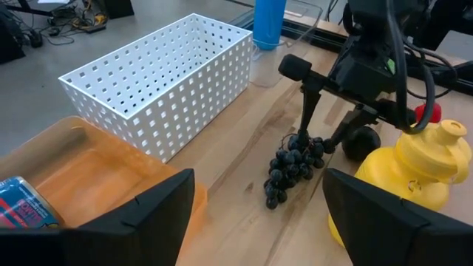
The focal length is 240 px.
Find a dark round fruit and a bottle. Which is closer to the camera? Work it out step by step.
Dark round fruit: at (362, 142), depth ≈ 37.0 cm
Bottle: at (264, 40), depth ≈ 61.1 cm
Depths: 37.0 < 61.1
Closer: dark round fruit
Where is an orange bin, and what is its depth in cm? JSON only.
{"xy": [87, 171], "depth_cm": 36.3}
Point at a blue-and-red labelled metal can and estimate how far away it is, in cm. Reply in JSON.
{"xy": [26, 211], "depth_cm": 25.5}
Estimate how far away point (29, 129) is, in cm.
157.3
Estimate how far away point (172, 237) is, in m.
0.080
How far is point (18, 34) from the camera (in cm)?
212.8
